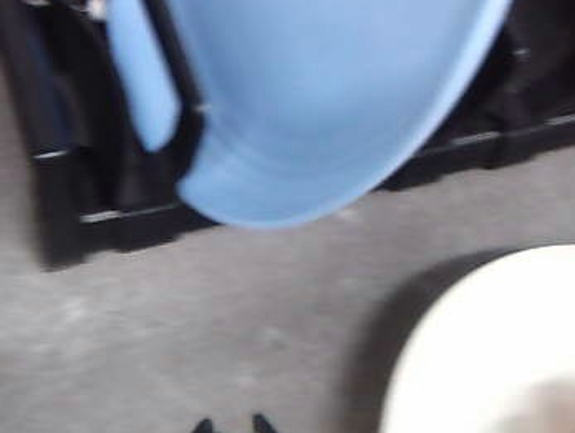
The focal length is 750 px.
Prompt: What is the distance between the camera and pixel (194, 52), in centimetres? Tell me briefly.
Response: The estimated depth of pixel (194, 52) from the camera is 31.3 centimetres.

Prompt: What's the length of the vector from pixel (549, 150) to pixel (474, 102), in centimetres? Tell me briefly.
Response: Straight-line distance, pixel (549, 150) to pixel (474, 102): 7.7 centimetres.

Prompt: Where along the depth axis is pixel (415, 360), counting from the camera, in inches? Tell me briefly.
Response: Seen from the camera, pixel (415, 360) lies at a depth of 11.4 inches.

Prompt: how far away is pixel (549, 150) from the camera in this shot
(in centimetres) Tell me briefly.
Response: The range from the camera to pixel (549, 150) is 37.7 centimetres.

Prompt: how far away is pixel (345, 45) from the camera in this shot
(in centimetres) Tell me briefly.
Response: The camera sees pixel (345, 45) at a depth of 25.6 centimetres.

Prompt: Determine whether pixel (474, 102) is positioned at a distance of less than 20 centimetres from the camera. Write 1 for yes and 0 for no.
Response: 0

